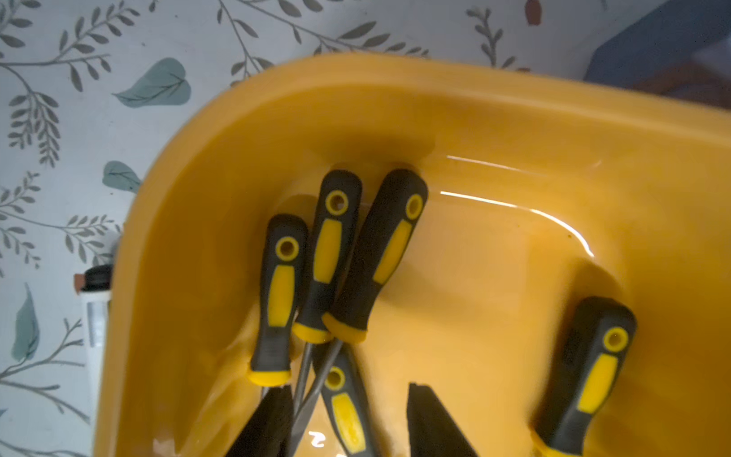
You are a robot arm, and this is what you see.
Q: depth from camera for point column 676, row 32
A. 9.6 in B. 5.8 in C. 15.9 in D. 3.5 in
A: D.
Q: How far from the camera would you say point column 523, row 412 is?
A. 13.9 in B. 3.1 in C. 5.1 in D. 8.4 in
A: C.
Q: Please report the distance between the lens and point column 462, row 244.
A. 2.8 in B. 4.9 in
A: B.
